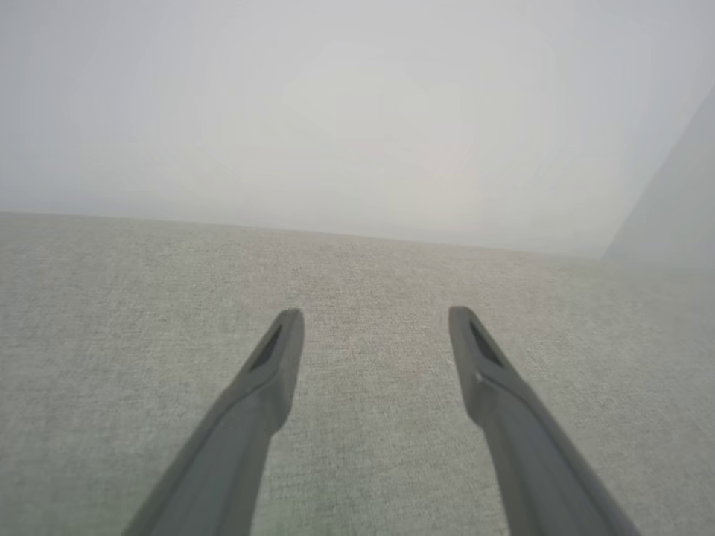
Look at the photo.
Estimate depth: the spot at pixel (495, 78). 44.8 cm
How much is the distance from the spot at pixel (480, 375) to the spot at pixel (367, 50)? 42.5 cm
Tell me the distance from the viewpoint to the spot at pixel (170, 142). 41.7 cm
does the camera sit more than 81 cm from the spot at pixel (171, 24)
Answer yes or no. no
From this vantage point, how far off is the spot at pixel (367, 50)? 40.2 cm
